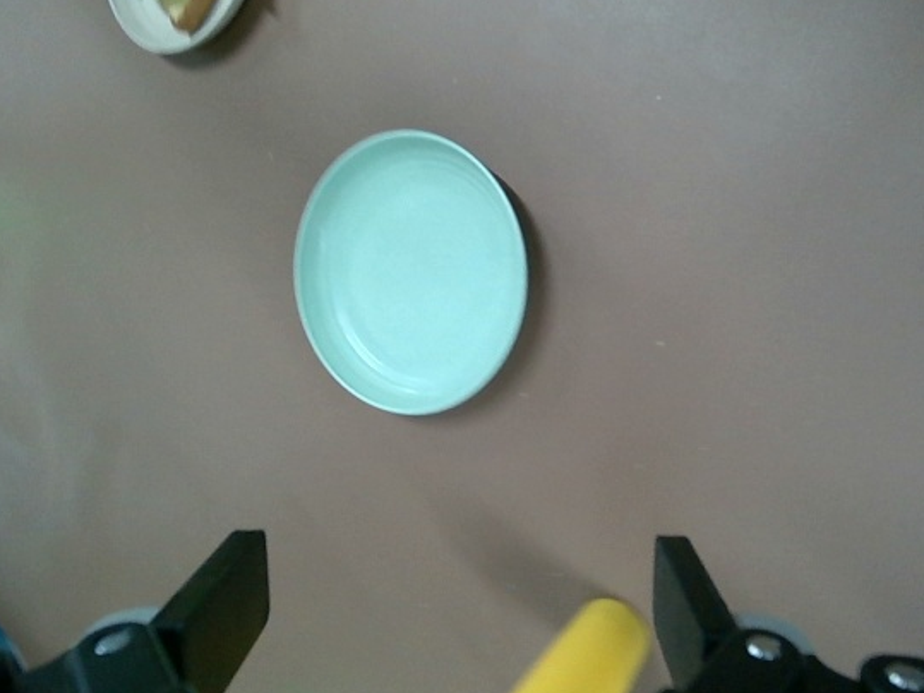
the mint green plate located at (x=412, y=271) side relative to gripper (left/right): left
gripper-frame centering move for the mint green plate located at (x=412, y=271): 2.3 inches to the left and 1.9 inches up
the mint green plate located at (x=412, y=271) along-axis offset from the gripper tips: 13.1 inches
